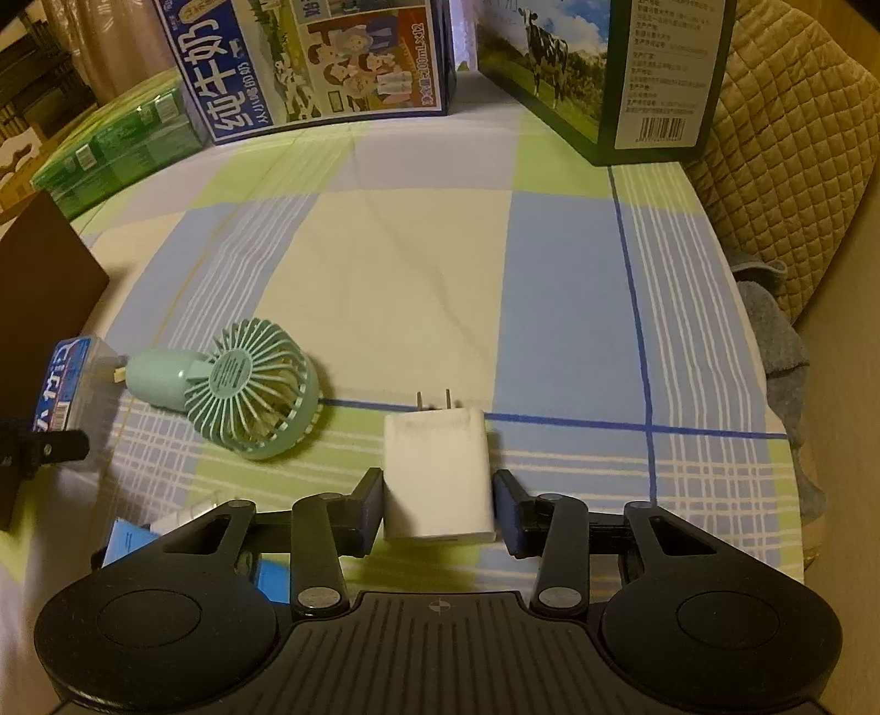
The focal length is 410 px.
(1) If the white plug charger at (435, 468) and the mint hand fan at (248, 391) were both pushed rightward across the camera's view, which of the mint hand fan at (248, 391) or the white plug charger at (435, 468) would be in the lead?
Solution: the white plug charger
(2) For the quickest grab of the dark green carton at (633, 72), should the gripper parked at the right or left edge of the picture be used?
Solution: right
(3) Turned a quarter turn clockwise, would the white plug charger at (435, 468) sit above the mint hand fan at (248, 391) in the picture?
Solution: no
